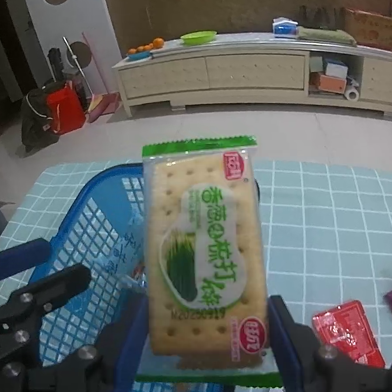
The span of the green-and-white cracker pack at pixel (x=205, y=262) from edge to edge is 2 inches.
The red packet at pixel (x=347, y=332) lies at roughly 9 inches from the camera.
The red packet at pixel (x=347, y=332) and the green-and-white cracker pack at pixel (x=205, y=262) are 8 inches apart.
